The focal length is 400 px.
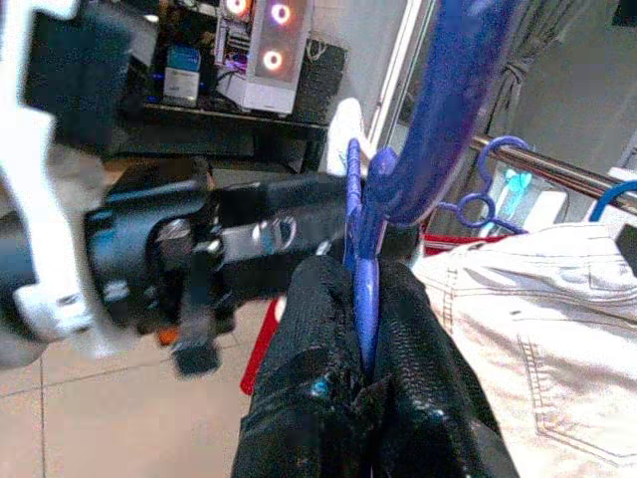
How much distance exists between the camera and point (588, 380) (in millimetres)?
350

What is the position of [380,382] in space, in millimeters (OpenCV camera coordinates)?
(10, 23, 63)

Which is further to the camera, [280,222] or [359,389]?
[280,222]

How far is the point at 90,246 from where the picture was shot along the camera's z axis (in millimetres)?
121

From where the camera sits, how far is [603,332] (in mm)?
347

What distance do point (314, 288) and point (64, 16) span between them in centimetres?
8.9

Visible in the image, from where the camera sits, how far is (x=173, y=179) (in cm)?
13.0

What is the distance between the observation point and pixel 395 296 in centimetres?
7.6

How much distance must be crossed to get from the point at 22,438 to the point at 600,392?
3.503 ft

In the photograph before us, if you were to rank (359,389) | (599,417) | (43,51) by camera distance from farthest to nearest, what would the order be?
(599,417) > (43,51) > (359,389)

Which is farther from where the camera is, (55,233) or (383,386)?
(55,233)

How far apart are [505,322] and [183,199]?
13.09 inches

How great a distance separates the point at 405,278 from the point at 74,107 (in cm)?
9.2

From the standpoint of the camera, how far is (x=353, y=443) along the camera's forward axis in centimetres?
5.8

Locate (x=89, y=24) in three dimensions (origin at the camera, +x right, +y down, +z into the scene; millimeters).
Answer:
(-57, -52, 100)

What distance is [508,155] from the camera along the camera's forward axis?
42.2cm

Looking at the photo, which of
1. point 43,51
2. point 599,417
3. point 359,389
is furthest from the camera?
point 599,417

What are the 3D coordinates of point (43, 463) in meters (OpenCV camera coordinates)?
(-0.569, 0.474, 0.844)

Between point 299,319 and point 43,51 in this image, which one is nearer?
point 299,319

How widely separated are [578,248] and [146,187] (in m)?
0.334

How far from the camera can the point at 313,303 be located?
0.072 metres

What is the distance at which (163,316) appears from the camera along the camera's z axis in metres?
0.128

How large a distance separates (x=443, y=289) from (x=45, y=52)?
357mm
